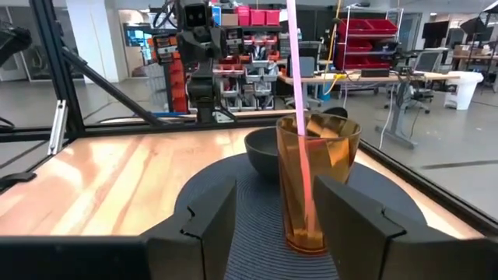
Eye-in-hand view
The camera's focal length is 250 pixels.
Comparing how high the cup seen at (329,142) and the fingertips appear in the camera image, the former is higher.
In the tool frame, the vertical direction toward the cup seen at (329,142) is down.
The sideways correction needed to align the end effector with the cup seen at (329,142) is 0.07 m to the right.
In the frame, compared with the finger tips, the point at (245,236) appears lower.
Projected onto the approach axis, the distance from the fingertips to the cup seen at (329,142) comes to 0.13 m.
